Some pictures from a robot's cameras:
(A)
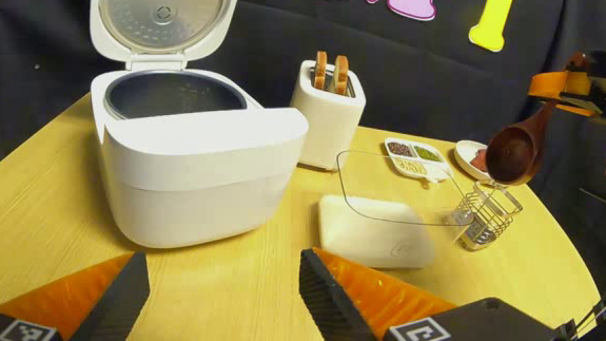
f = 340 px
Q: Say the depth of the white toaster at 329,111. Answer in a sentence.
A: The white toaster at 329,111 has a depth from the camera of 57.0 cm.
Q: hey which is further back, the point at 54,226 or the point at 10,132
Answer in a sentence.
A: Given the point at 54,226 and the point at 10,132, the farther one from the lens is the point at 10,132.
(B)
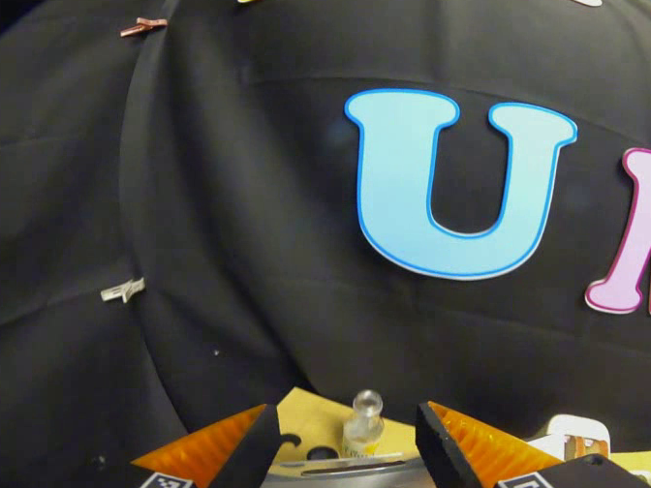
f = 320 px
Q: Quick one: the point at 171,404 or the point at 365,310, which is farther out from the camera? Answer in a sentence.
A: Ranking the point at 365,310 and the point at 171,404 by depth, the farther comes out as the point at 171,404.
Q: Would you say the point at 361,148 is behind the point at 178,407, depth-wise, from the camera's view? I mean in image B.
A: nope
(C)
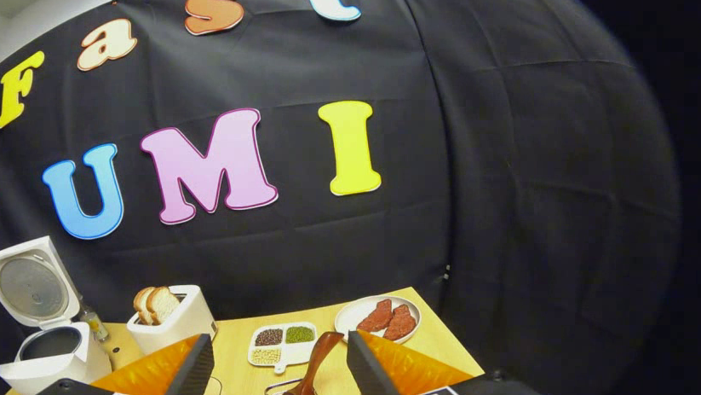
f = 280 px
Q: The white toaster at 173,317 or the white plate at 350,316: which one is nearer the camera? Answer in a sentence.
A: Of the white toaster at 173,317 and the white plate at 350,316, the one in front from the camera's view is the white toaster.
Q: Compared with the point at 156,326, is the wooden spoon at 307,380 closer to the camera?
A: yep
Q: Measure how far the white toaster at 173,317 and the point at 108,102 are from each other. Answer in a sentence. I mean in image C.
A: Going straight from the white toaster at 173,317 to the point at 108,102 covers 72.3 cm.
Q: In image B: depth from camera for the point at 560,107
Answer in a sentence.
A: The range from the camera to the point at 560,107 is 30.4 cm.
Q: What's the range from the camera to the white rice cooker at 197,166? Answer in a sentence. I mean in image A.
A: The white rice cooker at 197,166 appears at a camera distance of 30.7 cm.
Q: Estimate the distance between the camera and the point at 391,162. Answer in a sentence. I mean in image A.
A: The distance from the camera to the point at 391,162 is 75.1 cm.
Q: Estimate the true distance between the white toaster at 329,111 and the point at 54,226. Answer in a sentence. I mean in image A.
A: The vector from the white toaster at 329,111 to the point at 54,226 has a length of 47.2 cm.
